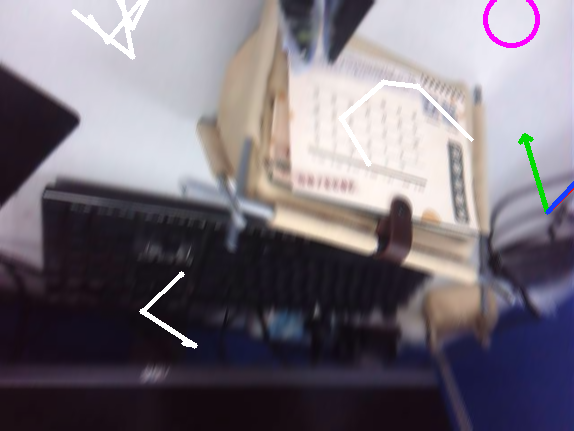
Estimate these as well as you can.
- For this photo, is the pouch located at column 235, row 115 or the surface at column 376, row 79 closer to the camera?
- The pouch located at column 235, row 115 is closest.
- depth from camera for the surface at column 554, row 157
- Close to 16 inches.
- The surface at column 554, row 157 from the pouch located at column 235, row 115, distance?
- About 14 inches.
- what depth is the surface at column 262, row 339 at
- 24 inches, roughly.
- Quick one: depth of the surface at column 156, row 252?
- I'd estimate 16 inches.
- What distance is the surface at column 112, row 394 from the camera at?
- It's roughly 14 inches from the lens.
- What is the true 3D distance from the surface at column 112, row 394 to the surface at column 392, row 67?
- Around 14 inches, point to point.
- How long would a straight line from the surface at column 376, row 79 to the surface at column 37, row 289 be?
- Straight line: 18 inches.
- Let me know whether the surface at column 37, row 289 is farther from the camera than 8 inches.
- yep
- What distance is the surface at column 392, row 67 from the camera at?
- I'd say 11 inches.
